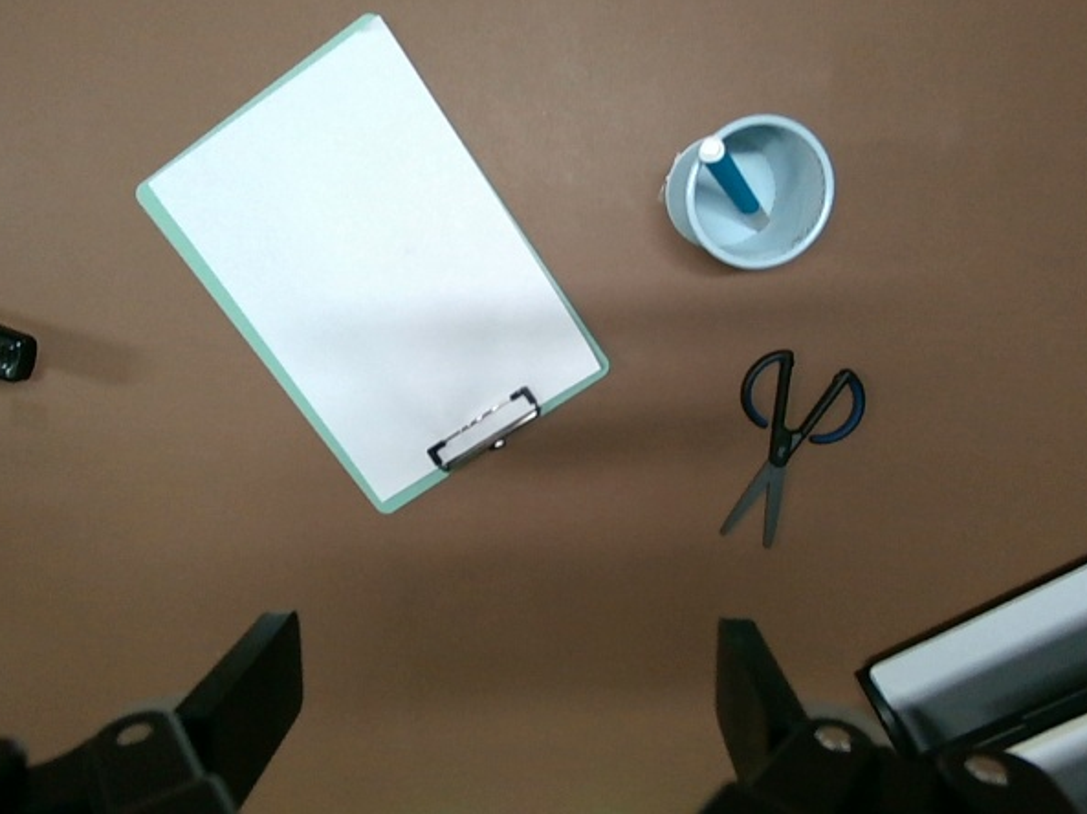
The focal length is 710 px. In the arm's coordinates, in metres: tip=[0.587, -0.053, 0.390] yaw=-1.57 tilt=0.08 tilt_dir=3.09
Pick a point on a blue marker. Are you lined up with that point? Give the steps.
Blue marker: at (732, 184)
Spot straight below the gripper: (543, 355)
Offset right in the picture ≈ 0.122 m
Offset up in the picture ≈ 0.120 m
Picture right, in the arm's axes = (cos(yaw), sin(yaw)) = (cos(-1.57), sin(-1.57)) = (0.001, -1.000)
Picture up, in the arm's axes = (-sin(yaw), cos(yaw)) = (1.000, 0.001)
Move = offset right × picture right + offset up × picture up = 0.122 × (0.001, -1.000) + 0.120 × (1.000, 0.001) = (0.120, -0.122) m
New position = tip + move = (0.587, -0.053) + (0.120, -0.122) = (0.707, -0.175) m
Distance to move = √(0.120² + (-0.122)²) = 0.171 m
Lined up (within 0.02 m)? 0.171 ≥ 0.02, so no
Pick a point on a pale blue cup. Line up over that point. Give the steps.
Pale blue cup: at (778, 230)
Spot straight below the gripper: (543, 355)
Offset right in the picture ≈ 0.165 m
Offset up in the picture ≈ 0.092 m
Picture right, in the arm's axes = (cos(yaw), sin(yaw)) = (cos(-1.57), sin(-1.57)) = (0.001, -1.000)
Picture up, in the arm's axes = (-sin(yaw), cos(yaw)) = (1.000, 0.001)
Move = offset right × picture right + offset up × picture up = 0.165 × (0.001, -1.000) + 0.092 × (1.000, 0.001) = (0.092, -0.165) m
New position = tip + move = (0.587, -0.053) + (0.092, -0.165) = (0.679, -0.218) m
Distance to move = √(0.092² + (-0.165)²) = 0.189 m
Already lined up (within 0.02 m)? 0.189 ≥ 0.02, so no
